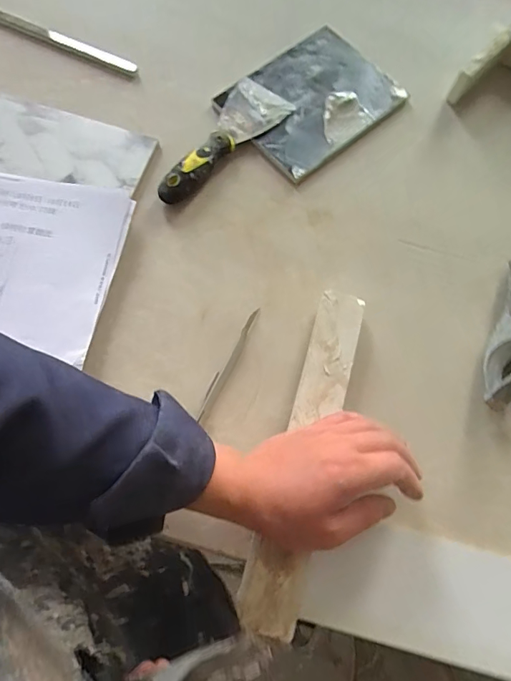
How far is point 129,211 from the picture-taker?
46.1cm

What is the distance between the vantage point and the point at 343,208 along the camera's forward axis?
49.0 cm

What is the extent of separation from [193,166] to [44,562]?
45.3 centimetres

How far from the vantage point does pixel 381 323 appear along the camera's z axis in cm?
45.9

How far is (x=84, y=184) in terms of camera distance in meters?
0.48

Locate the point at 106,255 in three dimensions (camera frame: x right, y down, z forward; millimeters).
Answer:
(-152, -86, 451)

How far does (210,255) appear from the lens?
478 mm

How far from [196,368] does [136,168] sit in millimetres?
237

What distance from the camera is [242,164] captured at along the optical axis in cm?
50.5

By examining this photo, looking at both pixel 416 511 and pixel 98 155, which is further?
pixel 98 155

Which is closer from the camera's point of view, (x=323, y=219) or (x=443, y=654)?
(x=443, y=654)

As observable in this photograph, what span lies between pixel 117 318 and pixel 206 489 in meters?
0.21

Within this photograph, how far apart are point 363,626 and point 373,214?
0.40 meters

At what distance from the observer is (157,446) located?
0.30m

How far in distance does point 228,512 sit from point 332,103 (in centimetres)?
45.6

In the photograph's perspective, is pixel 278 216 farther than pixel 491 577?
Yes

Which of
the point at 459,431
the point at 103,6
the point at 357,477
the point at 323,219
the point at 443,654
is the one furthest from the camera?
the point at 103,6

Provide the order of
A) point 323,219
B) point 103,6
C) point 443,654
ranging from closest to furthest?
point 443,654
point 323,219
point 103,6

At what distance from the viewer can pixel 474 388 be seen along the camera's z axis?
445mm

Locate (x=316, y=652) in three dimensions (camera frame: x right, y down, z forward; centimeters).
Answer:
(15.4, 78.4, 111.7)

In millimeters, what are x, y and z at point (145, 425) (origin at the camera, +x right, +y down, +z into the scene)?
(-76, 58, 306)

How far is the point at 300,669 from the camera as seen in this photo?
1110mm
